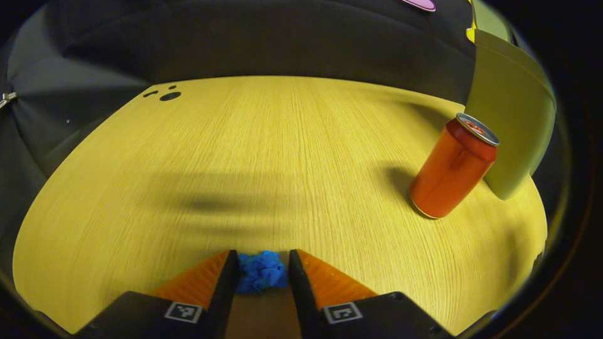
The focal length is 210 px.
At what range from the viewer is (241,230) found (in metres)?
0.158

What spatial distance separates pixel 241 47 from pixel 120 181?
413mm

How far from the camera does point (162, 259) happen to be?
12.0cm

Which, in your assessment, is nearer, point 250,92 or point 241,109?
point 241,109

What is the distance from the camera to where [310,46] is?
398 mm

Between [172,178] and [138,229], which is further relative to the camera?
[172,178]

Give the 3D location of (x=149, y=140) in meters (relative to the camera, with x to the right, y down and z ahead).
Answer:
(-0.223, -0.051, 0.234)

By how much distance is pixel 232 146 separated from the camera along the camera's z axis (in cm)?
24.1

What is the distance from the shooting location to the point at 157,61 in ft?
1.151

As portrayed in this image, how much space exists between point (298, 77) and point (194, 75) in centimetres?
27.8

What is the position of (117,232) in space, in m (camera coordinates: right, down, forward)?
(-0.171, 0.071, 0.123)

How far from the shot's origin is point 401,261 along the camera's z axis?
0.492 feet

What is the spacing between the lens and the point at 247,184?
0.648 ft

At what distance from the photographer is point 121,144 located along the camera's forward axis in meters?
0.220

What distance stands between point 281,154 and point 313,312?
7.70 inches

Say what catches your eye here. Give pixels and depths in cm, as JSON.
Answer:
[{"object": "wooden desktop", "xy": [268, 151], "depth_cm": 24.1}]

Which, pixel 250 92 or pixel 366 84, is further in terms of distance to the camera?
pixel 366 84

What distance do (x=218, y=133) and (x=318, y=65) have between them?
0.345 metres
